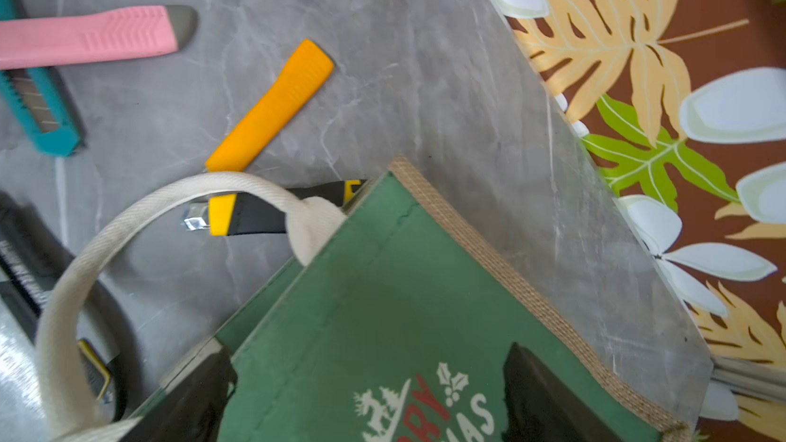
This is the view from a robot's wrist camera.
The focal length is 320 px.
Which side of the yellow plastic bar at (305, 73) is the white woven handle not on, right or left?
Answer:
Right.
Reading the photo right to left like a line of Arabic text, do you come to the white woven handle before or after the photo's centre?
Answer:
After.
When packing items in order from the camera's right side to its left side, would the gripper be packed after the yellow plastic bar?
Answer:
No.
